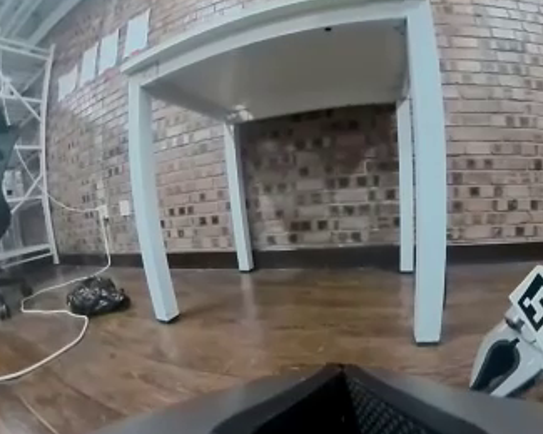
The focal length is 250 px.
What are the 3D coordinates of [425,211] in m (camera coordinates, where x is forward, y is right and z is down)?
(0.413, 0.283, -0.016)

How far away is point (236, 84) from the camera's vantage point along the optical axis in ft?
2.555

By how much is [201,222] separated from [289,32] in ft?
3.405

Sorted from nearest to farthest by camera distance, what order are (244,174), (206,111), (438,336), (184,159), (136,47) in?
1. (438,336)
2. (206,111)
3. (244,174)
4. (184,159)
5. (136,47)

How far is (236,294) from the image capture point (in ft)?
3.025

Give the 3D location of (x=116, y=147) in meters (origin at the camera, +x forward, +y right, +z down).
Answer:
(1.579, -1.008, -0.447)

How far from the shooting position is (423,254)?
42.1cm

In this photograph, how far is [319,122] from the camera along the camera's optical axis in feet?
3.478

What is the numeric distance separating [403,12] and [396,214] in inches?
30.09

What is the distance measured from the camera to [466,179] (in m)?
0.836

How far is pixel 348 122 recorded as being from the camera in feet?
3.320

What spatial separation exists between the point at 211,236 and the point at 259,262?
0.986ft

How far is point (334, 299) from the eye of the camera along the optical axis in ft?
2.461

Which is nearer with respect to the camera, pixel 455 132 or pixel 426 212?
pixel 426 212

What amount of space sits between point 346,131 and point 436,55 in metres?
0.646

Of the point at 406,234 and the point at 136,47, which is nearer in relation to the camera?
the point at 406,234

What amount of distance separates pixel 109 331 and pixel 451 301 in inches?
41.09

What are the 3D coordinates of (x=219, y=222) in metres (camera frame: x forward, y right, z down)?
(1.308, -0.262, 0.028)

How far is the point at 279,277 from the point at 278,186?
41.2 cm

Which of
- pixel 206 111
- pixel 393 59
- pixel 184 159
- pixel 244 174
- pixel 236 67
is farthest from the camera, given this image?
pixel 184 159

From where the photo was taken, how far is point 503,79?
724mm

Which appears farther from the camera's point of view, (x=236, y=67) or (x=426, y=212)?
(x=236, y=67)

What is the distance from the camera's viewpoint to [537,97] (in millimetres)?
664
